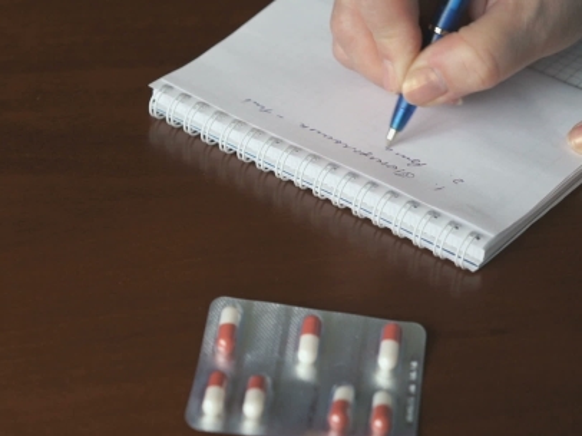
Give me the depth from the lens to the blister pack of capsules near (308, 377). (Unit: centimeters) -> approx. 58.1 cm
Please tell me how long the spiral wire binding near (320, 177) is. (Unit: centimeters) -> approx. 15.0 cm
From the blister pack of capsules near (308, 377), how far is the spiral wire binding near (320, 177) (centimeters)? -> approx. 11.1 cm
